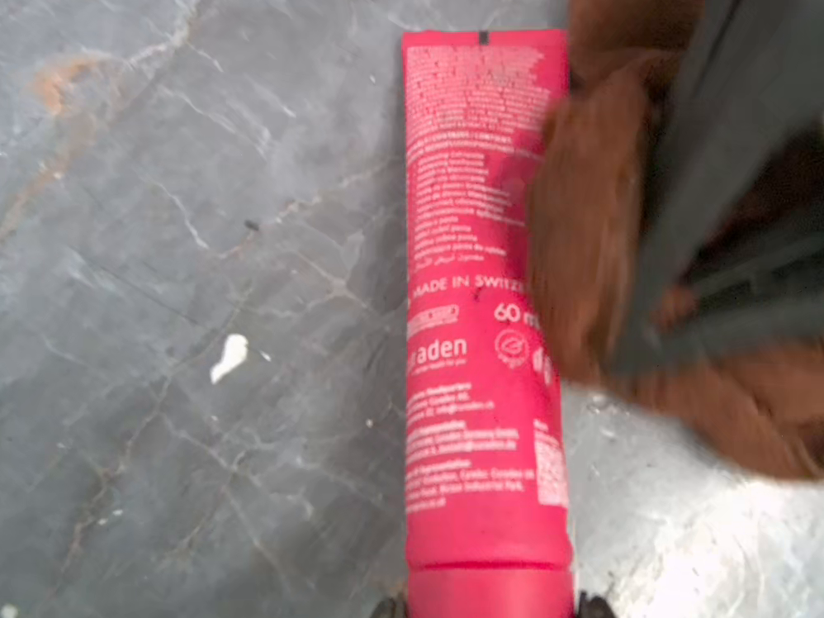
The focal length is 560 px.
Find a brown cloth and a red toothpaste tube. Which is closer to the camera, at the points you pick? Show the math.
Brown cloth: pixel (793, 408), depth ≈ 12.9 cm
Red toothpaste tube: pixel (490, 587), depth ≈ 8.2 cm
Depths: 8.2 < 12.9
Closer to the camera: red toothpaste tube
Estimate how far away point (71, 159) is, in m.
0.140
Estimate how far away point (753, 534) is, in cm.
13.4
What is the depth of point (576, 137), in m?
0.112
